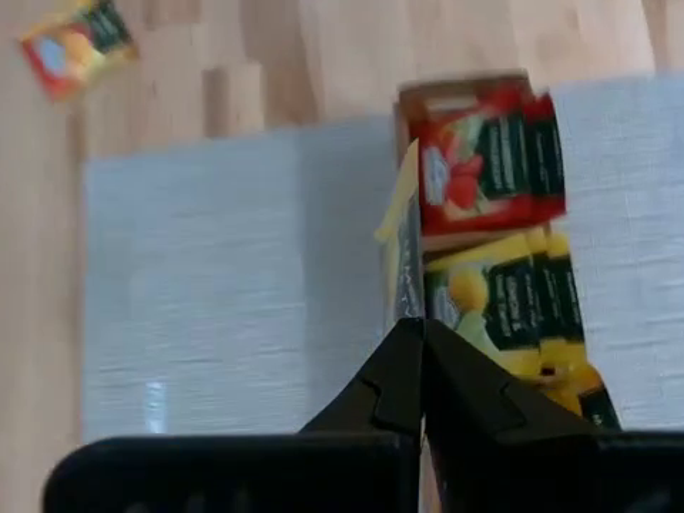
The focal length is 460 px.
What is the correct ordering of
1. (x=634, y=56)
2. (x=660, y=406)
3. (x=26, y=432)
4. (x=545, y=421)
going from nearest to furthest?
(x=545, y=421), (x=660, y=406), (x=634, y=56), (x=26, y=432)

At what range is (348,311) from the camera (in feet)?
0.97

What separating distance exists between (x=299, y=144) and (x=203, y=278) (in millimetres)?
112

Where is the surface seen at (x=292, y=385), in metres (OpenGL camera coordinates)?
(-0.030, -0.081, -0.295)

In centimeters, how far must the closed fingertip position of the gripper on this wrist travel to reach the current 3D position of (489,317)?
13.3

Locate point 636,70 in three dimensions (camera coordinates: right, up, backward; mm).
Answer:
(196, 124, -290)

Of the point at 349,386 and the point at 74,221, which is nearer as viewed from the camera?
the point at 349,386

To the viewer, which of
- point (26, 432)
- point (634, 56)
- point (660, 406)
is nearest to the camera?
point (660, 406)

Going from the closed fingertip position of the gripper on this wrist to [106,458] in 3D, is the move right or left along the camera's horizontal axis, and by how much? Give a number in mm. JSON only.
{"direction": "left", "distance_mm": 38}

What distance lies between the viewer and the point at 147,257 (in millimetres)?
327

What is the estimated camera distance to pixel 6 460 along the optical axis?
31.9cm

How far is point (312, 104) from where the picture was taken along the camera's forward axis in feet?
1.07

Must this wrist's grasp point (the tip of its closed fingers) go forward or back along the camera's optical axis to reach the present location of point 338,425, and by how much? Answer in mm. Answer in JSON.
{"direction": "back", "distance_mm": 48}

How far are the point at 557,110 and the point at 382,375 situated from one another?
284mm

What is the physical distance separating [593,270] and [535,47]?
0.16 m

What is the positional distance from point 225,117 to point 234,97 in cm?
1.6

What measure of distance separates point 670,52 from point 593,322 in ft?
0.62

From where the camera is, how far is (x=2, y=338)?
33.5 cm

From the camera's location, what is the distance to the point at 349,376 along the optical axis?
0.29 m

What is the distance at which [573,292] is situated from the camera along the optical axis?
21.5 centimetres

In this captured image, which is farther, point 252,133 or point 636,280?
point 252,133

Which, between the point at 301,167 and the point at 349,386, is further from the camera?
the point at 301,167

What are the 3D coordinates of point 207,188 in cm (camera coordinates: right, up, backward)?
(-9.2, 4.7, -32.8)

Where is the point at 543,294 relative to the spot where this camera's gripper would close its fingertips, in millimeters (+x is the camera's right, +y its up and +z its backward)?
(78, 0, -110)

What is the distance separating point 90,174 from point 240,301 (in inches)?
5.80

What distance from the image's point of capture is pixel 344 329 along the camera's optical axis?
0.29 m

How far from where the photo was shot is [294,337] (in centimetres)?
30.0
